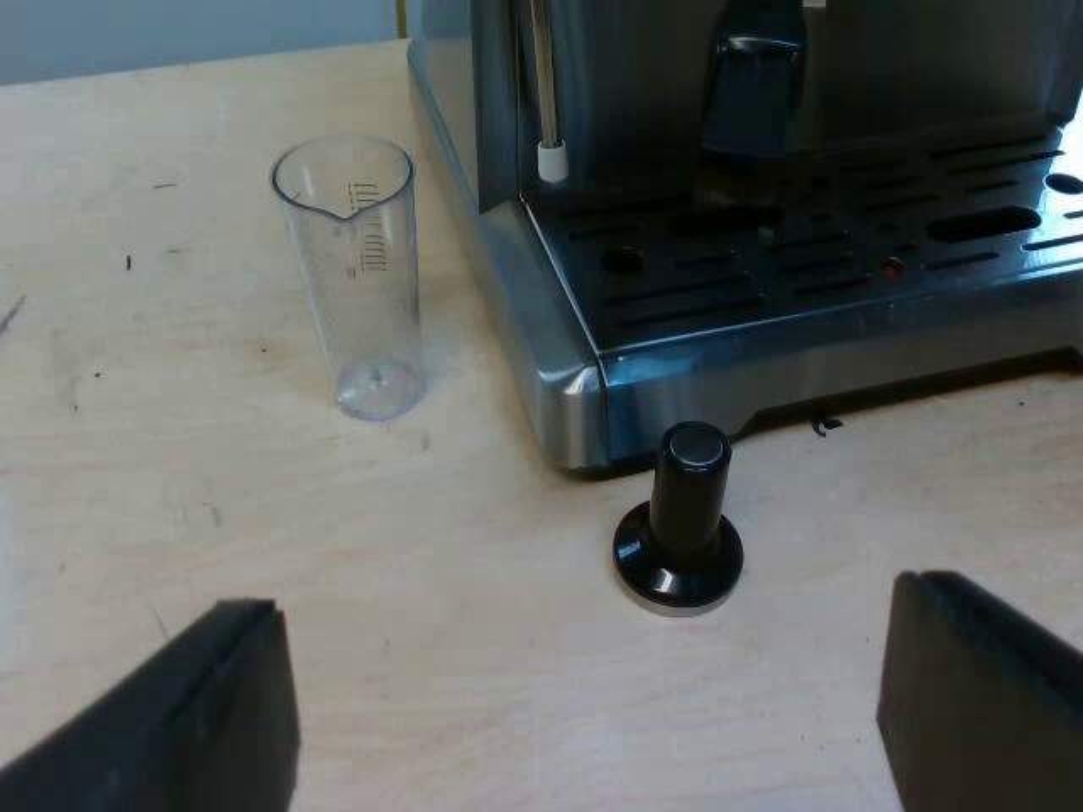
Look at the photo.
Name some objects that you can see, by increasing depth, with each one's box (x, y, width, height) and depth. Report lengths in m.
1. black coffee tamper: [614, 423, 129, 193]; 0.371 m
2. clear plastic measuring cup: [272, 135, 153, 285]; 0.398 m
3. silver espresso machine: [411, 0, 672, 472]; 0.465 m

